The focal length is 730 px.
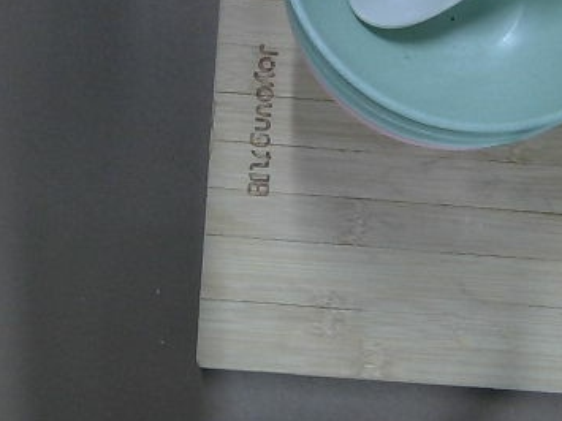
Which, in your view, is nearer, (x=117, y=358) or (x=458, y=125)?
(x=458, y=125)

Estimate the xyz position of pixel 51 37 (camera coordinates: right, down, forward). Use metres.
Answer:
(-0.110, -0.084, 0.361)

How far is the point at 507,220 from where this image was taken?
13.22 inches

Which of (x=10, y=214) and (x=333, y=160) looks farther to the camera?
(x=10, y=214)

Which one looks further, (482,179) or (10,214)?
(10,214)

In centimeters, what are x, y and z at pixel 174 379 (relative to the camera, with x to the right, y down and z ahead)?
(-5.2, 8.3, 36.6)

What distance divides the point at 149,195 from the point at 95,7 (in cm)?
9.4

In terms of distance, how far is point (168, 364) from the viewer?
0.366 metres

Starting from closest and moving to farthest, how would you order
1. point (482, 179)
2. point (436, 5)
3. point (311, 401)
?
point (436, 5) < point (482, 179) < point (311, 401)

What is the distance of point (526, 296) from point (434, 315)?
44 millimetres

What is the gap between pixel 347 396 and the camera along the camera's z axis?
0.361 metres

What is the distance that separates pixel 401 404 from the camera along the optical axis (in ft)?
1.179

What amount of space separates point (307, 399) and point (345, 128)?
0.135 meters

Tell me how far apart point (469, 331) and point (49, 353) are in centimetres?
20.5

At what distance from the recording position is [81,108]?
362 mm

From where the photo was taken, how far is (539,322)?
0.338 meters

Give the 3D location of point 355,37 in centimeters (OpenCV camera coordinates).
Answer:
(2.8, -6.4, 27.0)

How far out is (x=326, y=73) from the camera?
0.245m

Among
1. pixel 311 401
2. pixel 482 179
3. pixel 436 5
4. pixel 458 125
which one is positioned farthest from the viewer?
pixel 311 401

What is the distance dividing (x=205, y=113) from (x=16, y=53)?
9.5cm

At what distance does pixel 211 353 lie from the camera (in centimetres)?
34.9

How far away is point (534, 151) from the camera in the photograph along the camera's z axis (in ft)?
1.092

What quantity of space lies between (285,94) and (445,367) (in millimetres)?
149
